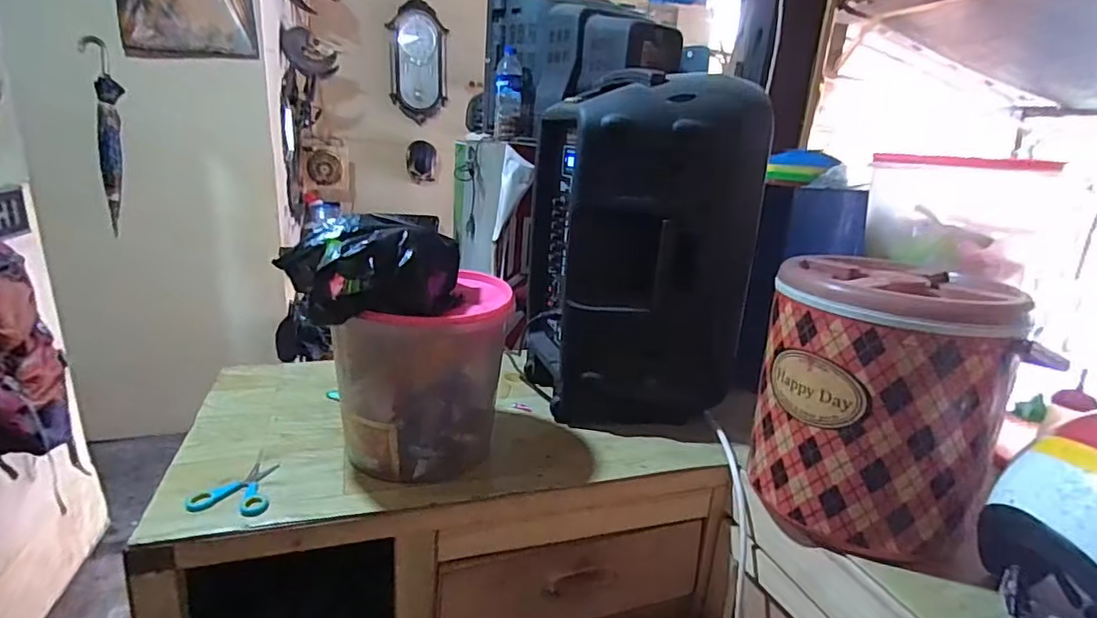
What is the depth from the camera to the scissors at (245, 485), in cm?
73.5
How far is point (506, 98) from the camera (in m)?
1.478
